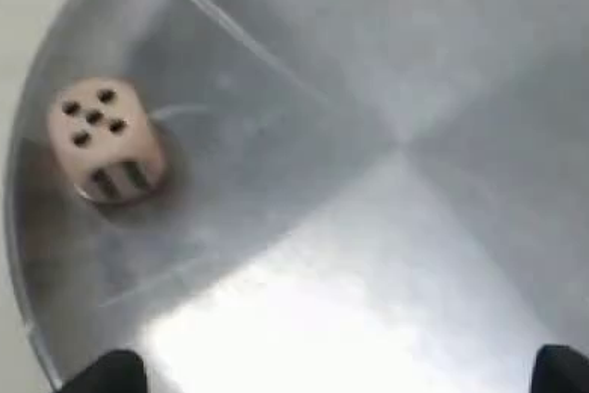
<question>Compared with the plate seen at (437, 123), is the die further right or left in the photo?</question>
<answer>left</answer>
<question>Would a finger opening of 4.3 cm be too small for the die? (Y/N)</question>
<answer>N</answer>
